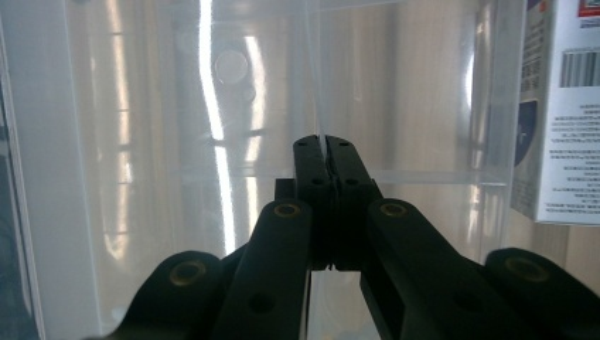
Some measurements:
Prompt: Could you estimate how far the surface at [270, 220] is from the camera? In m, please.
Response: Its depth is about 0.075 meters.

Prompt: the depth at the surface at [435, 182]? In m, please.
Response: Looks like 0.263 meters.

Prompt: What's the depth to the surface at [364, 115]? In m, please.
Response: It's about 0.274 meters away.

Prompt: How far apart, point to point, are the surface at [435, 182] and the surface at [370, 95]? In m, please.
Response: About 0.094 meters, straight-line.

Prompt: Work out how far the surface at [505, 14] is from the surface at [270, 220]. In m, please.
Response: Best guess: 0.266 meters.

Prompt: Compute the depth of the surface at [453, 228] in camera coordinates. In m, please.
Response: 0.263 meters or so.

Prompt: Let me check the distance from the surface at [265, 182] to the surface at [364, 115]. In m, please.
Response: Estimated: 0.106 meters.

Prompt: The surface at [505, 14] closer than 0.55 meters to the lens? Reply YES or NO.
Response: YES

